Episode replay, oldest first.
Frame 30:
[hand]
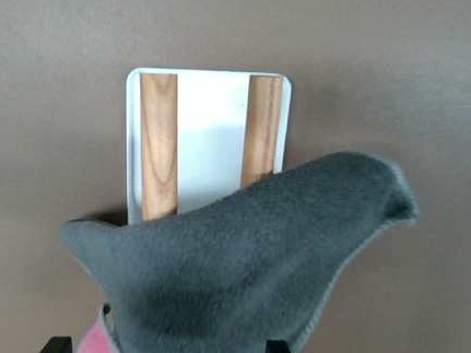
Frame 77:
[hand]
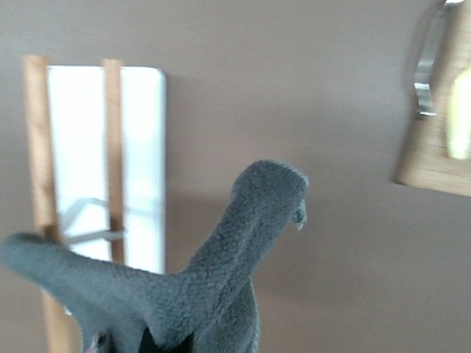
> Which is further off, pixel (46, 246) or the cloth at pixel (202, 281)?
pixel (46, 246)
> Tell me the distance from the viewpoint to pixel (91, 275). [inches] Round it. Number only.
6
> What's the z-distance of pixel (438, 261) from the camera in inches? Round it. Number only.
17
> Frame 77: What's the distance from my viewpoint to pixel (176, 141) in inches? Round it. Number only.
15
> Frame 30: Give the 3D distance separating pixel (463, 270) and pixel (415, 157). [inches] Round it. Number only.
4
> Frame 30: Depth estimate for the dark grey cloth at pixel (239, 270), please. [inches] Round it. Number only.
7
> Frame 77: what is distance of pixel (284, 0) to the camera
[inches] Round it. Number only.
15
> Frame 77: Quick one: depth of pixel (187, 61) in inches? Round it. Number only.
15
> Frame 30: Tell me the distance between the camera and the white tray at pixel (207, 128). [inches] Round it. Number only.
11
